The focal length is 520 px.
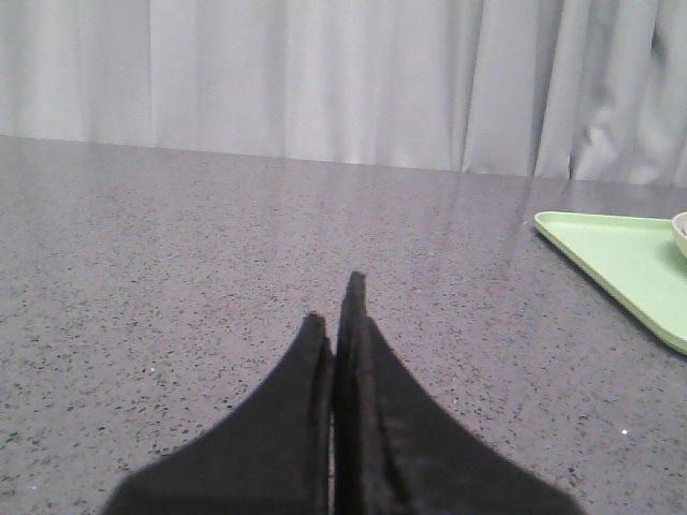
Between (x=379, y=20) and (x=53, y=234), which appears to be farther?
(x=379, y=20)

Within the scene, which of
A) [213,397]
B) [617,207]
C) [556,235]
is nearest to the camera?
[213,397]

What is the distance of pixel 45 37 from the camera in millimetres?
682

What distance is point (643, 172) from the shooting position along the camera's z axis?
79.3cm

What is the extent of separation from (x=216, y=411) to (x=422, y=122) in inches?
23.03

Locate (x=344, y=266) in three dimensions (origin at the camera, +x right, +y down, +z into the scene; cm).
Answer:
(0.0, 2.6, 41.0)

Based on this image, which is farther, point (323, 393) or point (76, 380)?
point (76, 380)

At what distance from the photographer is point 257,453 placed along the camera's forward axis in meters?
0.064

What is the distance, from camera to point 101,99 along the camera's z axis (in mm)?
713

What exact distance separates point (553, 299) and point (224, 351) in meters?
0.239

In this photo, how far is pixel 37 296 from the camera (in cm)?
32.8

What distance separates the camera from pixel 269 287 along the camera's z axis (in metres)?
0.368

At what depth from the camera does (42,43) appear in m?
0.684

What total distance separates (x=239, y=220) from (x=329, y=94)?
30.7 cm

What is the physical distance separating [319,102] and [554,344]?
1.649 feet

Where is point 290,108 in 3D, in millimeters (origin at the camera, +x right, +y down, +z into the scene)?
(-75, -173, 731)

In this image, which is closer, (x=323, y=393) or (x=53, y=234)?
(x=323, y=393)

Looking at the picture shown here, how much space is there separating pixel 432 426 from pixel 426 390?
207 millimetres

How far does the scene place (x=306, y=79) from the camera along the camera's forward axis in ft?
2.356

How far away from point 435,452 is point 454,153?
73.1cm

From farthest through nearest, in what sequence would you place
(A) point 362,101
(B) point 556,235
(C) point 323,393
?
(A) point 362,101 > (B) point 556,235 > (C) point 323,393

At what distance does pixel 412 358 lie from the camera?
0.298m

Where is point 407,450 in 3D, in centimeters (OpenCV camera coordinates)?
(0.8, 2.8, 6.8)
